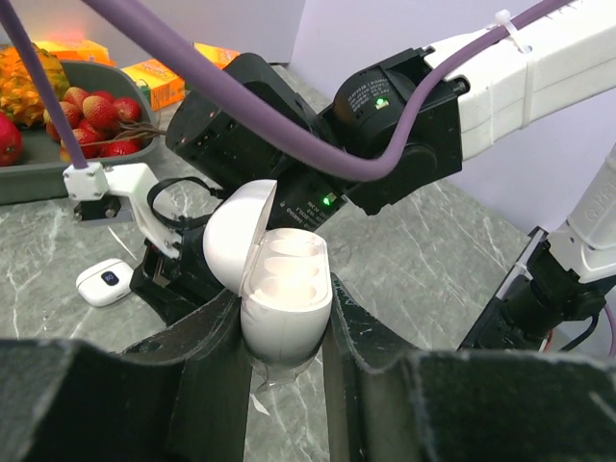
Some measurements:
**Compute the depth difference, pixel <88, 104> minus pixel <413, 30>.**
-27.8 centimeters

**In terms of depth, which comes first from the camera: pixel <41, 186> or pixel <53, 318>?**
pixel <53, 318>

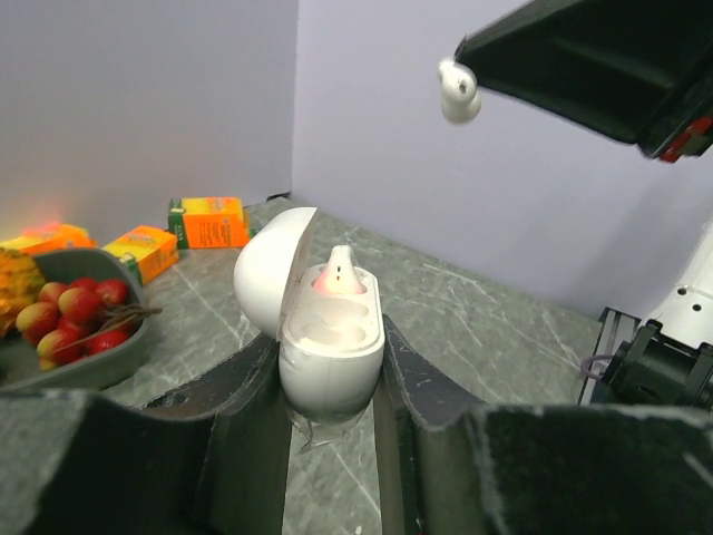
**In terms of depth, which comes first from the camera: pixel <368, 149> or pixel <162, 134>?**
pixel <162, 134>

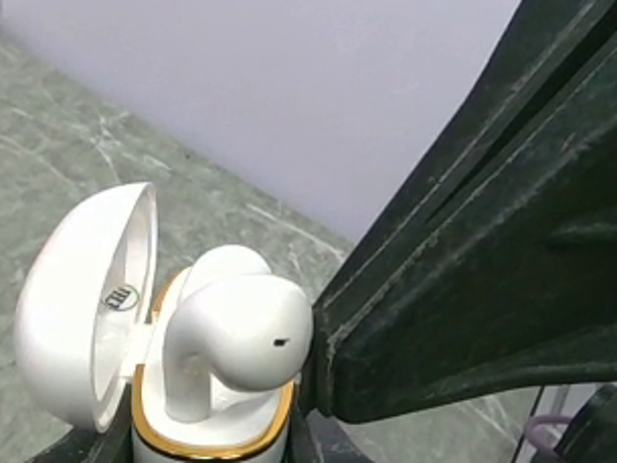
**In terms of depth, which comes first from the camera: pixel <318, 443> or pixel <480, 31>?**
pixel <318, 443>

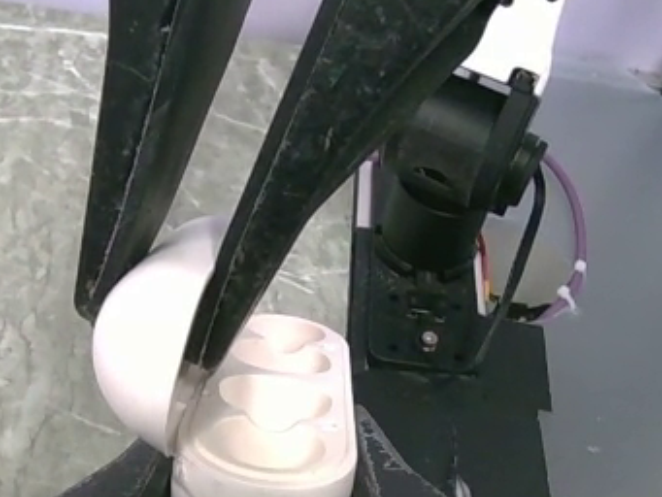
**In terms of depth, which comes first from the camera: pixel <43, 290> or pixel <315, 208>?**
pixel <315, 208>

